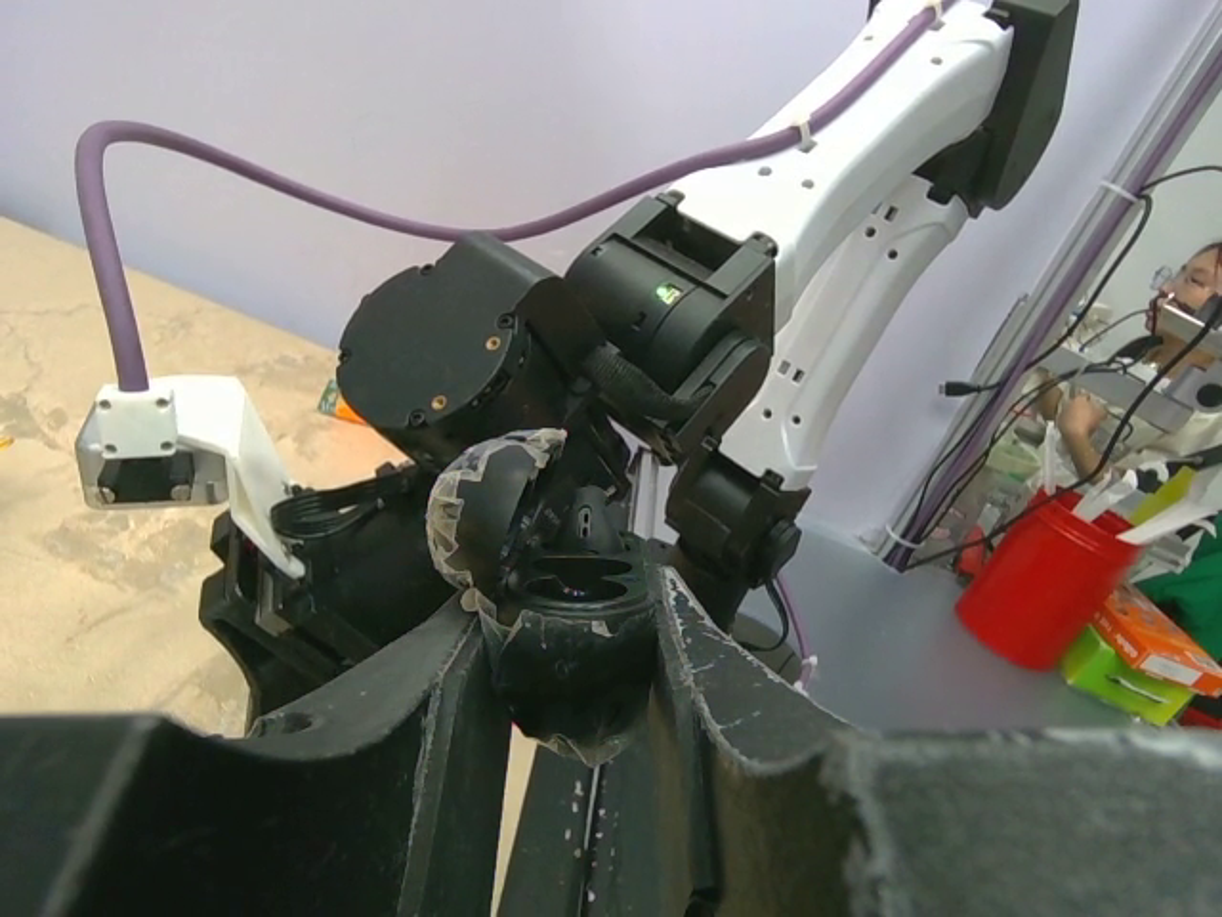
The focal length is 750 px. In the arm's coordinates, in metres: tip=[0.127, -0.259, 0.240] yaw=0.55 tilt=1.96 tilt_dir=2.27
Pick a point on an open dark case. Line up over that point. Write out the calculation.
Open dark case: at (575, 583)
Spot straight below the gripper: below the image
Gap right in the image ≈ -0.007 m
Gap up in the image ≈ -0.029 m (measured in the arm's xy plane; from this camera angle, the point appears above the landing spot)
Image right, in the arm's axes = (cos(yaw), sin(yaw)) = (cos(0.55), sin(0.55)) = (0.853, 0.523)
Image up, in the arm's axes = (-sin(yaw), cos(yaw)) = (-0.523, 0.853)
Move = gap right × image right + gap up × image up = -0.007 × (0.853, 0.523) + (-0.029) × (-0.523, 0.853) = (0.009, -0.028) m
Target = tip + move = (0.127, -0.259) + (0.009, -0.028) = (0.136, -0.287) m
Distance to move = √(0.009² + (-0.028)²) = 0.029 m
Lined up already (within 0.02 m)? 0.029 ≥ 0.02, so no
